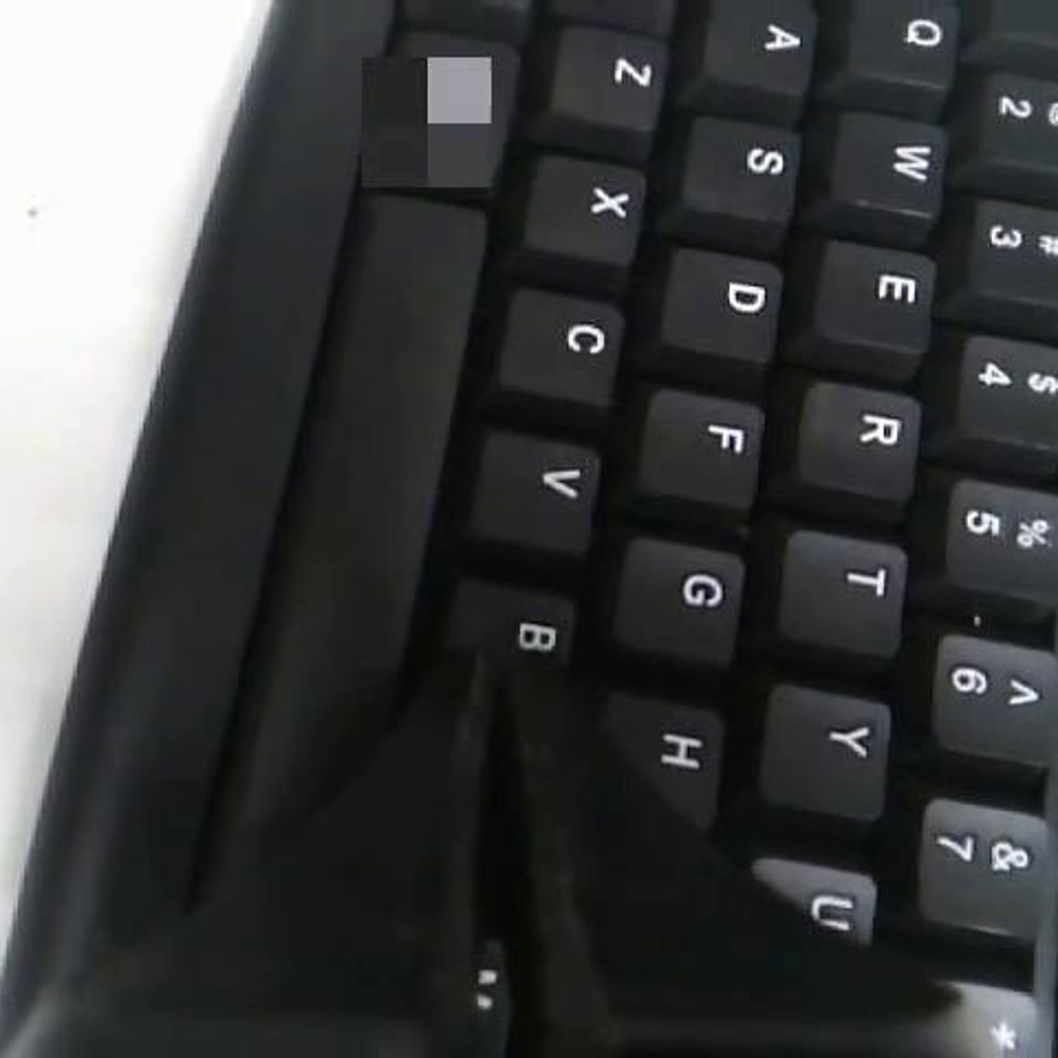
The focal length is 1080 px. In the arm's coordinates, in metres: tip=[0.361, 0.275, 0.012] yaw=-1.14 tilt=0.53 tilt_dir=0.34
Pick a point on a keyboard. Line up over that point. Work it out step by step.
Keyboard: at (741, 384)
Going straight down, the gripper lands at: (495, 787)
Offset right in the picture ≈ 0.030 m
Offset up in the picture ≈ 0.048 m
Picture right, in the arm's axes = (cos(yaw), sin(yaw)) = (cos(-1.14), sin(-1.14)) = (0.418, -0.909)
Picture up, in the arm's axes = (-sin(yaw), cos(yaw)) = (0.909, 0.418)
Move = offset right · picture right + offset up · picture up = 0.030 · (0.418, -0.909) + 0.048 · (0.909, 0.418) = (0.056, -0.007) m
Target = tip + move = (0.361, 0.275) + (0.056, -0.007) = (0.417, 0.268) m
Length of the move = √(0.056² + (-0.007)²) = 0.056 m
Lined up to begin with (within 0.02 m)? 0.056 ≥ 0.02, so no
